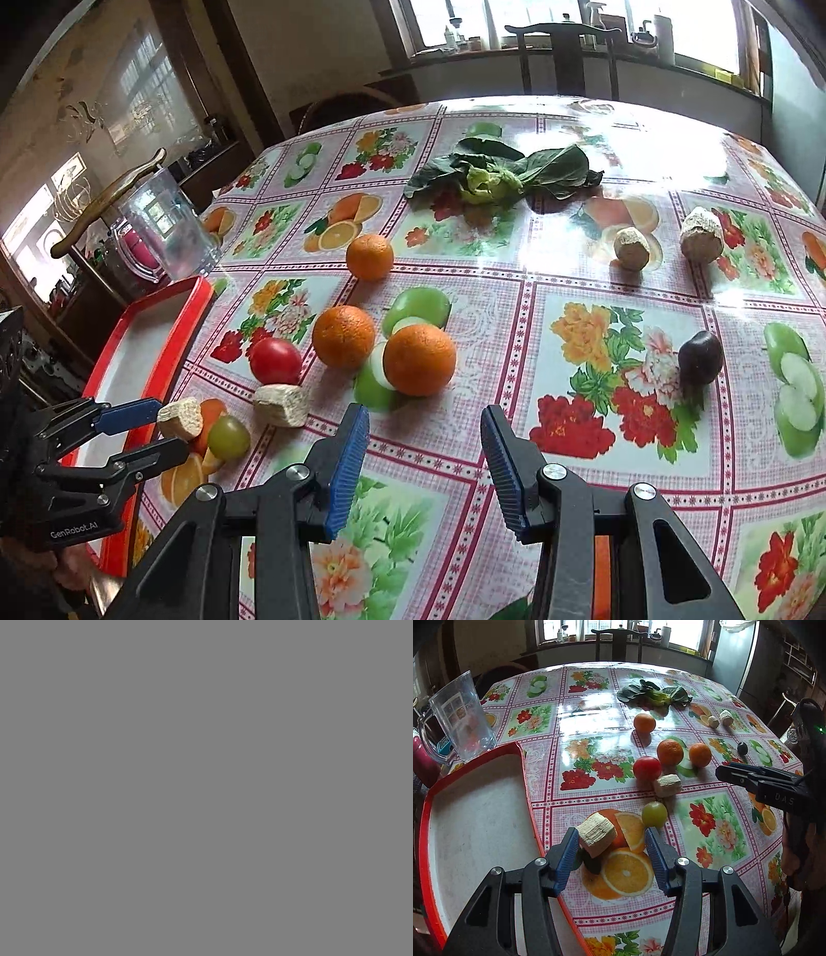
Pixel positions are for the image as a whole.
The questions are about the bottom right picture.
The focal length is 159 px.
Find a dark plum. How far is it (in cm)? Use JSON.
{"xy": [742, 748], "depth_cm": 23.0}
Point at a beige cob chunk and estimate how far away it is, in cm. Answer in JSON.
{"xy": [597, 835], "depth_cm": 12.3}
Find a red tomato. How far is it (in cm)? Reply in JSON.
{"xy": [646, 768], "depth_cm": 16.8}
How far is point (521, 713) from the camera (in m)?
0.27
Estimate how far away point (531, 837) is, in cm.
14.1
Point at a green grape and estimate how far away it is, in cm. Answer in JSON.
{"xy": [654, 814], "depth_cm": 14.2}
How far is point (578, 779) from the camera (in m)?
0.19
